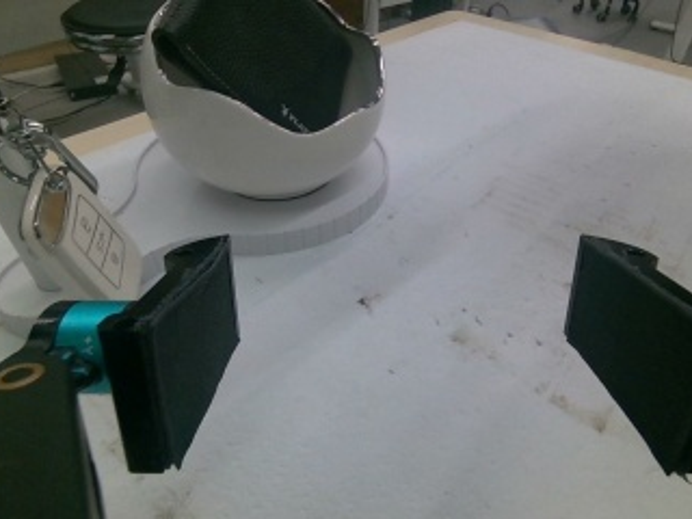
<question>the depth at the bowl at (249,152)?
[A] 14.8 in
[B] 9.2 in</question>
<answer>B</answer>
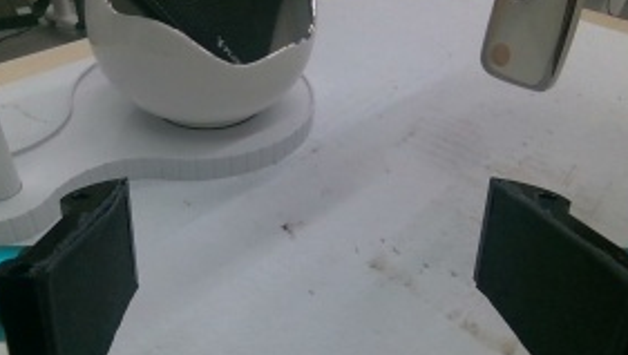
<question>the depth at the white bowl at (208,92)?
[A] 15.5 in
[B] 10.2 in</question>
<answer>B</answer>
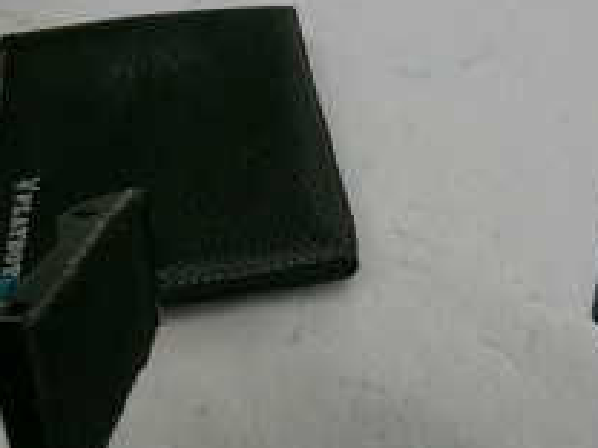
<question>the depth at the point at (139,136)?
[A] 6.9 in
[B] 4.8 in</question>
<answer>A</answer>
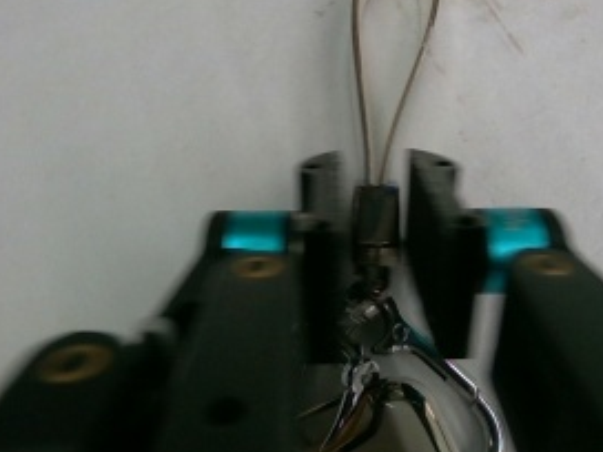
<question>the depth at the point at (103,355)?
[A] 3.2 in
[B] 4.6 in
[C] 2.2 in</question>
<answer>C</answer>
